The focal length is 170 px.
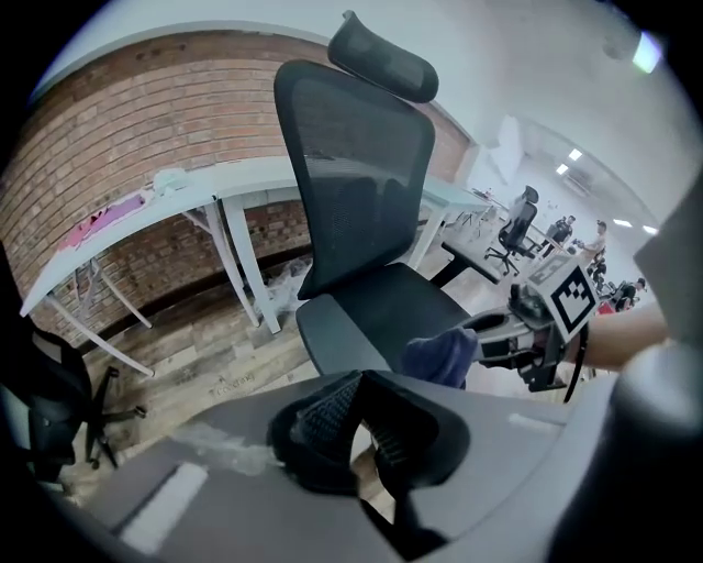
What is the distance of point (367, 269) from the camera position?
0.56m

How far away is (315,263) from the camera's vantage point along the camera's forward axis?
0.38 m

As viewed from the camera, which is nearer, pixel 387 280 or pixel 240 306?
pixel 387 280

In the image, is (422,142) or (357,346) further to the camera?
(422,142)

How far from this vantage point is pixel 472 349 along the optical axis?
145 mm

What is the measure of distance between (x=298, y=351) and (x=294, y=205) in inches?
36.13

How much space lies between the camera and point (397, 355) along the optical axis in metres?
0.41

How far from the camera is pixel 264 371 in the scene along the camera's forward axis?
27.88 inches

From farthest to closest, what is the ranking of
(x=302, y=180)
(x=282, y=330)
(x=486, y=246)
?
(x=486, y=246) → (x=282, y=330) → (x=302, y=180)

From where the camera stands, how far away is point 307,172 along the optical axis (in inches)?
10.40

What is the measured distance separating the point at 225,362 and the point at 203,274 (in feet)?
1.97

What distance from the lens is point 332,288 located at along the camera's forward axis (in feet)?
1.67

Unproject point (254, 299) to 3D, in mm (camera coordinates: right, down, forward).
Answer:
(-659, 59, 962)

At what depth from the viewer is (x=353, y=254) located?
450 millimetres

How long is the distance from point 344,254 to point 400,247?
269 mm

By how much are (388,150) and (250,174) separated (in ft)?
1.33

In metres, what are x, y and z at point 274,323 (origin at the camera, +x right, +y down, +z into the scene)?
(-0.430, 0.174, 0.797)

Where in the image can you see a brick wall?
[132, 122]
